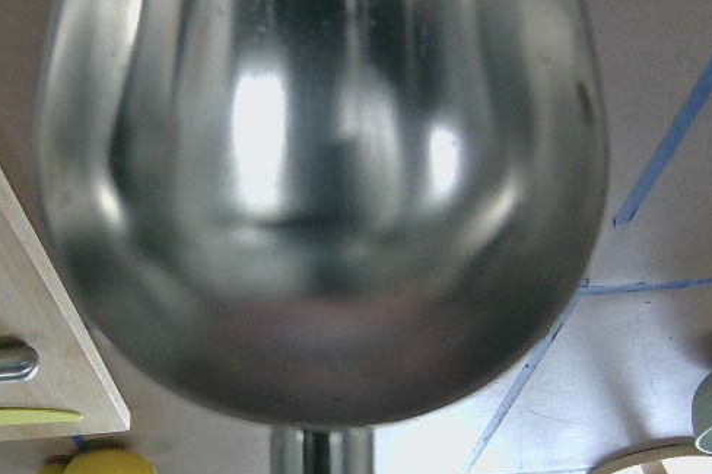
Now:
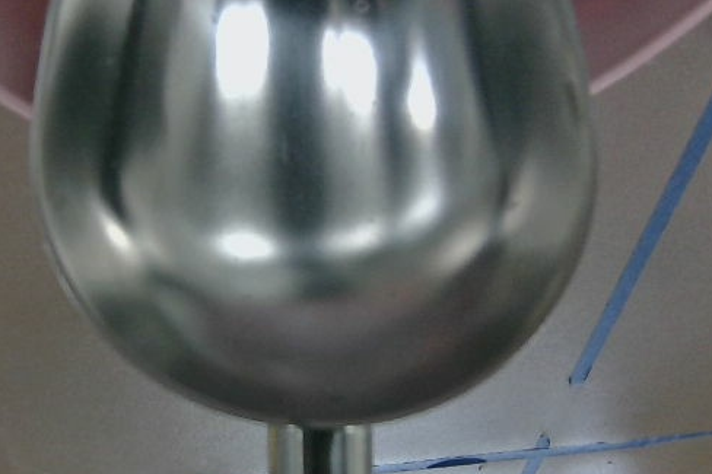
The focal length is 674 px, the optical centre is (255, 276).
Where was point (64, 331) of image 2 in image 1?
hidden
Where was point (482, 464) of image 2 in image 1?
hidden
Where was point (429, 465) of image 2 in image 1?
hidden
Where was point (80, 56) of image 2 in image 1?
moved
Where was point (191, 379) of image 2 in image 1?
on the gripper
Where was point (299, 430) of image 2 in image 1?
moved
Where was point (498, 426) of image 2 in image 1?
hidden
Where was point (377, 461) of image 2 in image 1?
hidden
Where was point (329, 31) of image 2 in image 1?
moved
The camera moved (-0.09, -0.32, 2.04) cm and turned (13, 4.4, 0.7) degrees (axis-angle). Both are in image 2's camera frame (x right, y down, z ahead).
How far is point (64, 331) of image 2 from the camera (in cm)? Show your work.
Same point in image 1: hidden, so can't triangulate
Depth ≈ 31.5 cm
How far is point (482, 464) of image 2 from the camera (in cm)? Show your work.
Same point in image 1: hidden, so can't triangulate
Depth ≈ 44.4 cm
